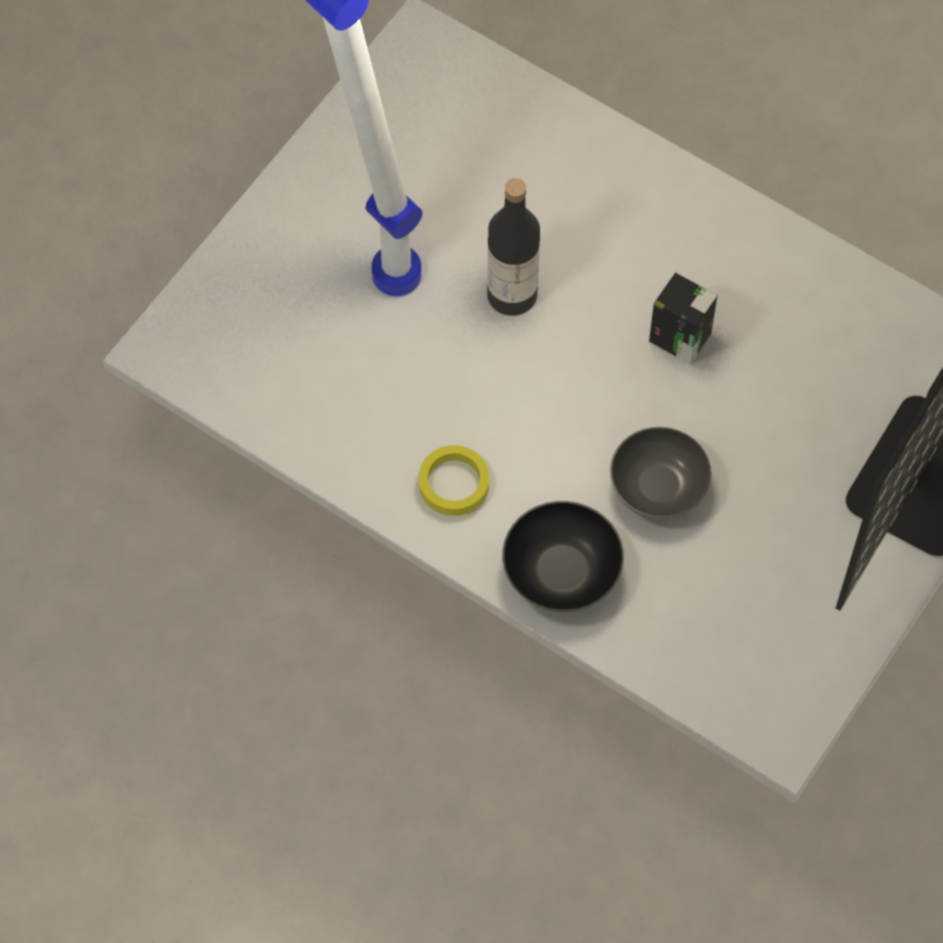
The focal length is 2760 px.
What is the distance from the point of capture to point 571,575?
12.900ft

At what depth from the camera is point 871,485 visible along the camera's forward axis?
398.9 cm

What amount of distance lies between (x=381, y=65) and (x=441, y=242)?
1.102 ft

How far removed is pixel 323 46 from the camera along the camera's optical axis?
5.11 metres

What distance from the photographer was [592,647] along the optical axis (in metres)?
3.89

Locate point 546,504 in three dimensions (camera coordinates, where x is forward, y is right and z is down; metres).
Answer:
(3.936, 0.107, 0.046)

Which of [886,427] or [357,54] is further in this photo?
[886,427]

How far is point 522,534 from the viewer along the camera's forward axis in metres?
3.94

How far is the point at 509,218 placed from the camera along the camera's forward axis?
391.8 cm

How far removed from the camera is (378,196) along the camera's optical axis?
3902 millimetres

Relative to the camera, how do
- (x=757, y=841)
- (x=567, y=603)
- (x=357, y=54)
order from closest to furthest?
(x=357, y=54) → (x=567, y=603) → (x=757, y=841)

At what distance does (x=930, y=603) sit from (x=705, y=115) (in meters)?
1.03

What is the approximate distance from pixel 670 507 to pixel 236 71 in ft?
5.05

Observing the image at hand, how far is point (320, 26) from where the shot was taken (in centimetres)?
513.0

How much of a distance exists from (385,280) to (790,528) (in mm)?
707

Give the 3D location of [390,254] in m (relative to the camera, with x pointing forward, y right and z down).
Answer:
(4.054, -0.118, -0.319)

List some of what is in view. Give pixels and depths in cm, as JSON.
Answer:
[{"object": "bottle", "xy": [513, 254], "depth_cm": 396.0}, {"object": "bowl", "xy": [660, 472], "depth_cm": 400.4}]

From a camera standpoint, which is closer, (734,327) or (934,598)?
(734,327)
